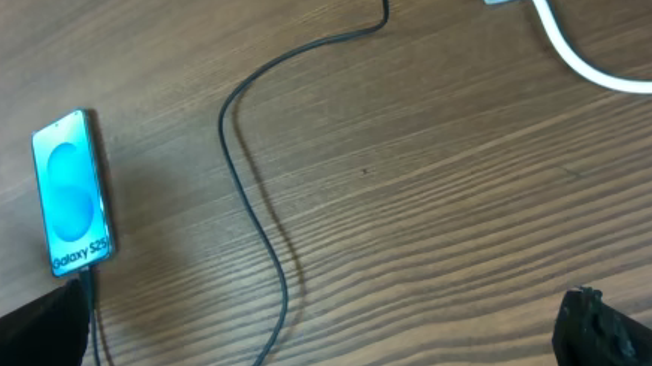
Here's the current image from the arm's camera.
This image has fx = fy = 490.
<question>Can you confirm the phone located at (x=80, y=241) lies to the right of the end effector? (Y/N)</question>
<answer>N</answer>
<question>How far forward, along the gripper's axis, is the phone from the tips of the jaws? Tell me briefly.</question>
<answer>The phone: 27.5 cm.</answer>
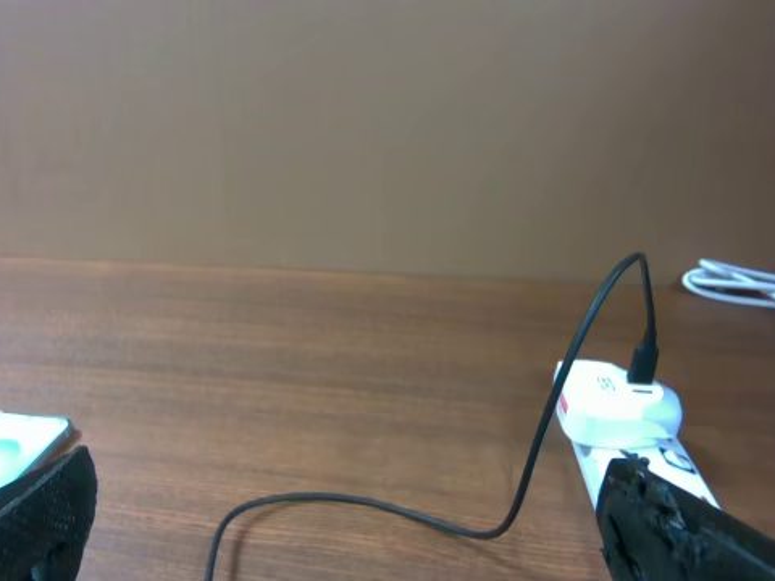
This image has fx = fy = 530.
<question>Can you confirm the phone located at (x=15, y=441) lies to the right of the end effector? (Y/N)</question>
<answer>N</answer>
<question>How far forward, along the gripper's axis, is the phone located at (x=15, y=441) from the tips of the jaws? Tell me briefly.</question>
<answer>The phone located at (x=15, y=441): 21.0 cm.</answer>
